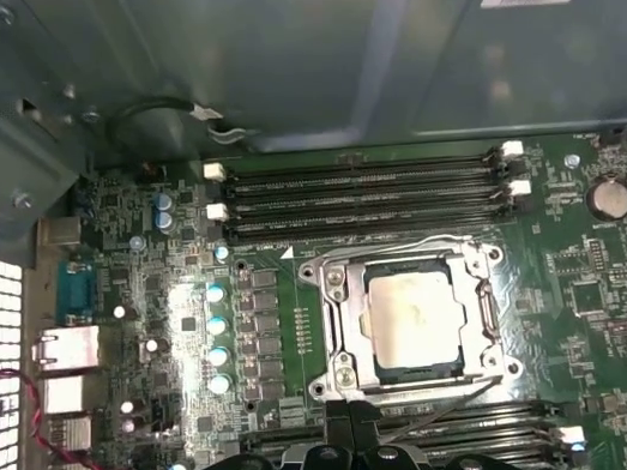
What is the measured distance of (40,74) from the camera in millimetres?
161

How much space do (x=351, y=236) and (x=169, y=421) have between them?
0.122 m

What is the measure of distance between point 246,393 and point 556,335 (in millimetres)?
153

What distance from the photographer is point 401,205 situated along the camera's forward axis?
0.241 meters

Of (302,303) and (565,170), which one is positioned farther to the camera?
(565,170)

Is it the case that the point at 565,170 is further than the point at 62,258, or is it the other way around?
the point at 565,170

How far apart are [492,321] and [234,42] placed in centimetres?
16.7

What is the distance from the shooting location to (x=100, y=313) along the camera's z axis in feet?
0.741

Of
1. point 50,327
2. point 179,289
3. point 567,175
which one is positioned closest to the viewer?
point 50,327

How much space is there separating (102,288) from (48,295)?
0.025m

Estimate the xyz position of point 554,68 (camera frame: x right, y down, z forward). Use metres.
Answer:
(0.099, -0.068, 0.194)

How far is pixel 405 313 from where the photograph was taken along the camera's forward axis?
0.223 m

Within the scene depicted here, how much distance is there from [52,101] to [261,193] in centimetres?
10.1

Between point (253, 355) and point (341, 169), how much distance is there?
102 mm

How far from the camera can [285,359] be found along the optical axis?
0.736ft

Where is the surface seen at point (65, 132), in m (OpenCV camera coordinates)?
(-0.094, -0.039, 0.180)

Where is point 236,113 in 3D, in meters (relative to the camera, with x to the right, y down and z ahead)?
(-0.034, -0.054, 0.212)

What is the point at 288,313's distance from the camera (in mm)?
229

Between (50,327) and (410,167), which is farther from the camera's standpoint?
(410,167)

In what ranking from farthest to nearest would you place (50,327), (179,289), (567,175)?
(567,175), (179,289), (50,327)

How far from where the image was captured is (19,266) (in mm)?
191

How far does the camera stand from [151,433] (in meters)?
0.215

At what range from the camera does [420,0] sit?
0.148 m
